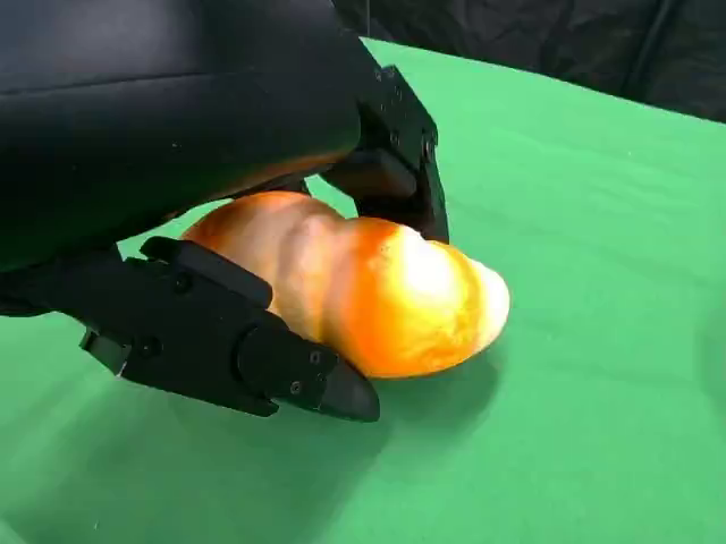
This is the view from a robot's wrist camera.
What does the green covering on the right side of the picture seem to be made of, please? Cloth or fabric
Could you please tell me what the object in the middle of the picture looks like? It looks like a golden-brown bread roll or croissant, possibly a toy one.
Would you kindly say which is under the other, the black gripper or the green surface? The green surface is under the gripper
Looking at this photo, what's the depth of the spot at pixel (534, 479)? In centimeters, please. 13.6 centimeters
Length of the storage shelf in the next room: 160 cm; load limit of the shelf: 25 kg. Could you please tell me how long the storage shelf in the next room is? The storage shelf in the next room is 160 cm long.
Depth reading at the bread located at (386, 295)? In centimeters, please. 12.1 centimeters
